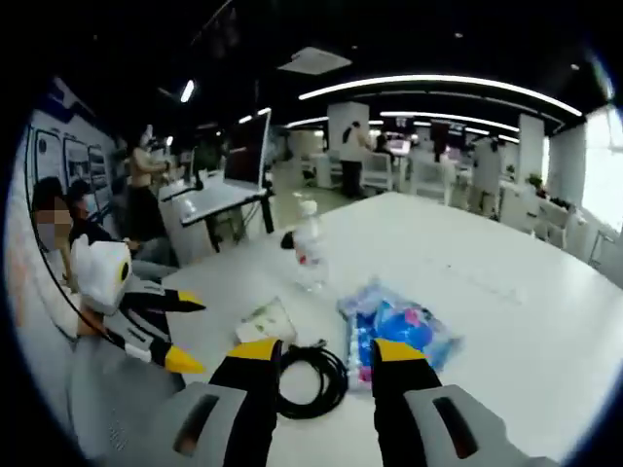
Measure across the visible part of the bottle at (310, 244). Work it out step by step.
Actual span ≈ 4.9 cm
Edges: (295, 247), (322, 243)
Span in the image = √((322 − 295)² + (247 − 243)²) = 27 px
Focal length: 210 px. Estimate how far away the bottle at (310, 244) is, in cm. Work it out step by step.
Distance from the camera = focal length × actual span ÷ span in the image = 210 × 4.9 ÷ 27 = 38.1 cm
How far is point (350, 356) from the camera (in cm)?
25.9
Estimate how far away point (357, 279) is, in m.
0.44
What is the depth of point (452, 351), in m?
0.23
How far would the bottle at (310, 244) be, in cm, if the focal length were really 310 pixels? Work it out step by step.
Distance from the camera = focal length × actual span ÷ span in the image = 310 × 4.9 ÷ 27 = 56.3 cm
